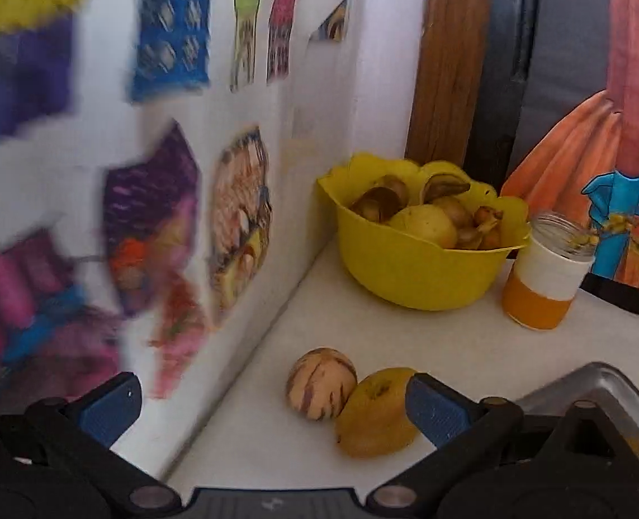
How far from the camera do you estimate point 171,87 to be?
132 millimetres

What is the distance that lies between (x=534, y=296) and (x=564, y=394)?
10.4cm

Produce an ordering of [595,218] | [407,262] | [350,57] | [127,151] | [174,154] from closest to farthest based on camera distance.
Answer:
[127,151] < [174,154] < [407,262] < [350,57] < [595,218]

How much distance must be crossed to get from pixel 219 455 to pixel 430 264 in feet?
0.694

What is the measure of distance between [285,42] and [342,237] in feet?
0.627

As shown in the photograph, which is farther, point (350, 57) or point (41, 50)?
point (350, 57)

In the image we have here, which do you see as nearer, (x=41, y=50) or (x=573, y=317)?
(x=41, y=50)

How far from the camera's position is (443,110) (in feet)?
1.456

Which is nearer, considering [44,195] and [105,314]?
[44,195]

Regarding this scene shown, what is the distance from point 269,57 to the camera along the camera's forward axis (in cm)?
21.2

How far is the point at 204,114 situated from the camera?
0.526 ft

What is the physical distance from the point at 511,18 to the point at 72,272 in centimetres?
69.1

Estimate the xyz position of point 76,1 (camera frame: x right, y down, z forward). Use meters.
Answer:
(-0.061, -0.069, 0.079)

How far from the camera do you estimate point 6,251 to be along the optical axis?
8.4cm

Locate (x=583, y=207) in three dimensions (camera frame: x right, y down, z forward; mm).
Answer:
(487, -99, 645)

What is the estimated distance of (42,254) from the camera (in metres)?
0.097

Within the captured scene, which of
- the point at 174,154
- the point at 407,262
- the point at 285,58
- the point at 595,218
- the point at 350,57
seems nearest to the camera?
the point at 174,154

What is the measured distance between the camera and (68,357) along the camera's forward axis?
11.5 cm

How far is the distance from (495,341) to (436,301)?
73mm

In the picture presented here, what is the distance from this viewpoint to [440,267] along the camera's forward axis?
1.072 ft

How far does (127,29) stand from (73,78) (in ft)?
0.083

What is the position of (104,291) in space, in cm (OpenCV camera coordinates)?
(-7.2, 1.0, 12.6)

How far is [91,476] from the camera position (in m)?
0.057
